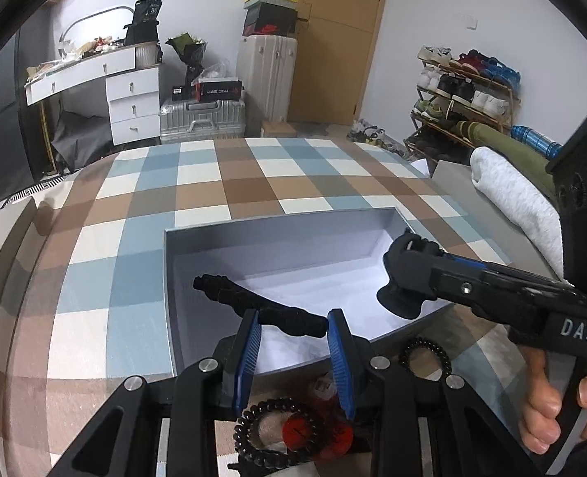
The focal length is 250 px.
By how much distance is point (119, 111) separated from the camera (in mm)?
1137

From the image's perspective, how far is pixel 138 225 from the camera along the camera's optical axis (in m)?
0.25

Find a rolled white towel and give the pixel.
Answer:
[510, 196]

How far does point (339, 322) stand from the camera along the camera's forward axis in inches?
4.13

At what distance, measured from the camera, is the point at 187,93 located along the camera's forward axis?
1.16 meters

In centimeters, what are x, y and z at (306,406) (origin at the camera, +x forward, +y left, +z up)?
(13.0, -0.8, -10.2)

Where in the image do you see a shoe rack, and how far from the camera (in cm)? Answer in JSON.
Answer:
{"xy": [466, 85], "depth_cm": 95.8}

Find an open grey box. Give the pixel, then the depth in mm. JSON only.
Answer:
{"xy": [277, 227], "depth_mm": 187}

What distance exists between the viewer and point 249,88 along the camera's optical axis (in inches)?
52.83

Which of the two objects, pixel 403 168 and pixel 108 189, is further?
pixel 403 168

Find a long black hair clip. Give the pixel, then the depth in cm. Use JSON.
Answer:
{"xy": [243, 298], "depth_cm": 13.4}

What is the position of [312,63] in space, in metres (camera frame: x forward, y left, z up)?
(1.777, -0.162, 1.495)

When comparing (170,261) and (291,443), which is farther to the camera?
(170,261)

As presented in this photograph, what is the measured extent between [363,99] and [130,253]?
8.286ft

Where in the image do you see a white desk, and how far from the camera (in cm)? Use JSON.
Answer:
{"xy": [123, 85], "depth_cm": 102.9}

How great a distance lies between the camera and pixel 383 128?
78.94 inches

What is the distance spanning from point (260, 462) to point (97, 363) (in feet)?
0.45

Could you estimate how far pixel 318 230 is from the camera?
203mm

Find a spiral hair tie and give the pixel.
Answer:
[268,430]

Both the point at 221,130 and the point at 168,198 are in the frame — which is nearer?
the point at 168,198

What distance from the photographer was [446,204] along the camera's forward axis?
40.9cm

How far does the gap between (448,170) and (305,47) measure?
6.254 feet

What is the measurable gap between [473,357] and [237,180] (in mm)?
360
